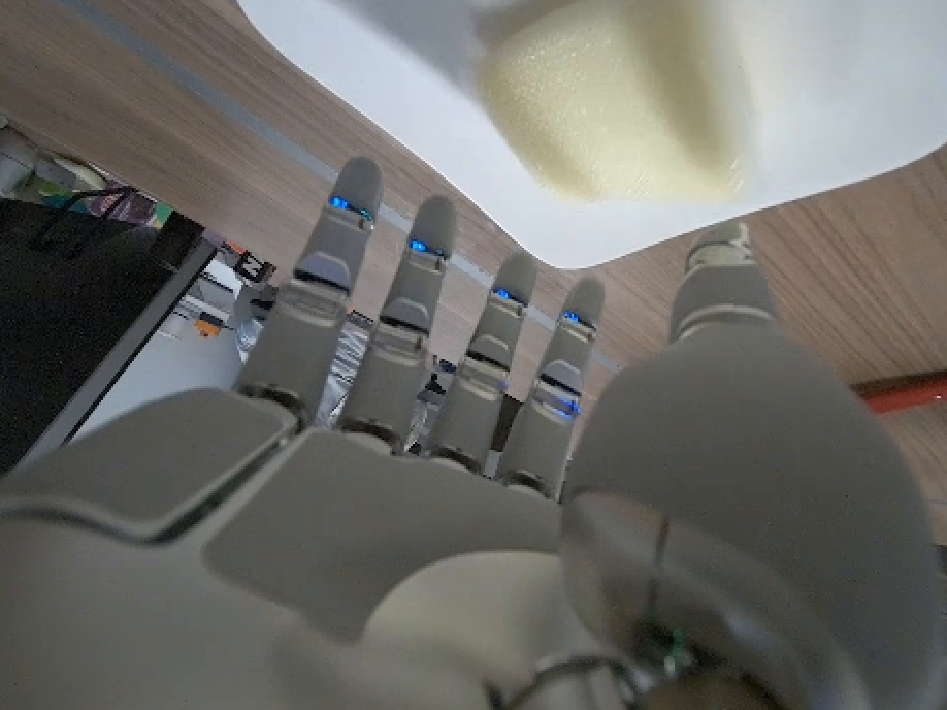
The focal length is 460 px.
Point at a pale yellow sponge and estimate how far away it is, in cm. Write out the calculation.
Location: (611, 104)
Endpoints: (521, 158), (738, 63)
Span in pixels = √((738 - 521)² + (158 - 63)²) = 237 px
Real span ≈ 9.3 cm
Depth = focal length × real span / span in pixels = 460 × 9.3 / 237 = 18.1 cm
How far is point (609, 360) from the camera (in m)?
0.43
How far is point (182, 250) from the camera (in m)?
0.51
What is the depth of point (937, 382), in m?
0.29
